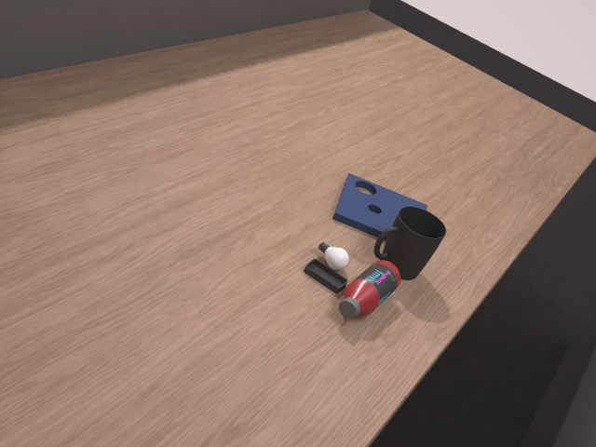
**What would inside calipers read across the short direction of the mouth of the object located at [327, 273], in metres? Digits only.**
0.029

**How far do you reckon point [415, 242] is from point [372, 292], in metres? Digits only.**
0.143

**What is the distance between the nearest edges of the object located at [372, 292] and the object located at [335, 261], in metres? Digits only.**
0.033

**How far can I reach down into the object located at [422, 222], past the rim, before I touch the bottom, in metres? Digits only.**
0.093

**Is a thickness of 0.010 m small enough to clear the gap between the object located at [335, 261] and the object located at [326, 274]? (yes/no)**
No.

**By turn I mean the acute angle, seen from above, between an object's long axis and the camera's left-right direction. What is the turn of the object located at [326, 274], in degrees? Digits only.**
32

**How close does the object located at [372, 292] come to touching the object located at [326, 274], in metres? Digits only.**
0.014

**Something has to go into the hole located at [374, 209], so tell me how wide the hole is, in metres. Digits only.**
0.029

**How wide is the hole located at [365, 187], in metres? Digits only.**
0.046

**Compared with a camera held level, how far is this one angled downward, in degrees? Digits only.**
33

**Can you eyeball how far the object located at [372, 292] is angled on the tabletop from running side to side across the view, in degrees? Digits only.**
56

